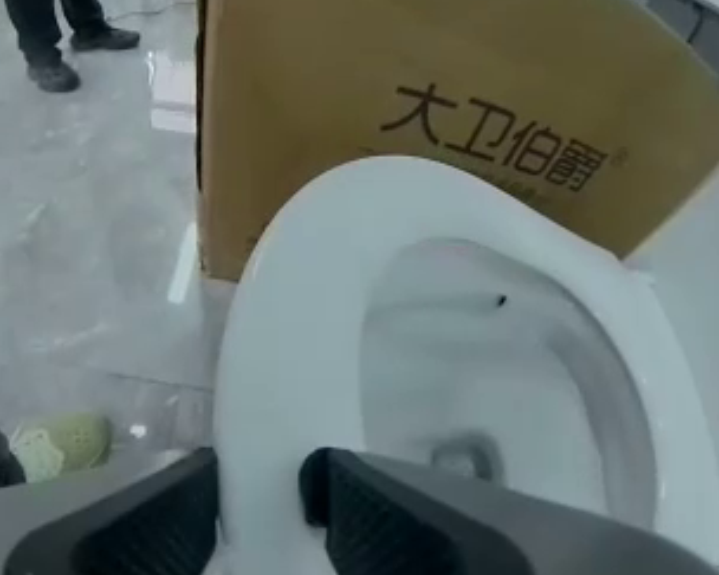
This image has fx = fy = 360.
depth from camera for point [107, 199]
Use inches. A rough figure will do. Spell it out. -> Twenty-seven inches.
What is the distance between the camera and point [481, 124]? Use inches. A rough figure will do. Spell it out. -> Seventeen inches.
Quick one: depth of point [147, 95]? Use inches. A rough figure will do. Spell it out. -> Thirty-six inches.
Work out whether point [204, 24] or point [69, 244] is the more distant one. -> Point [69, 244].
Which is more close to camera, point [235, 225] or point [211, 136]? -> Point [211, 136].
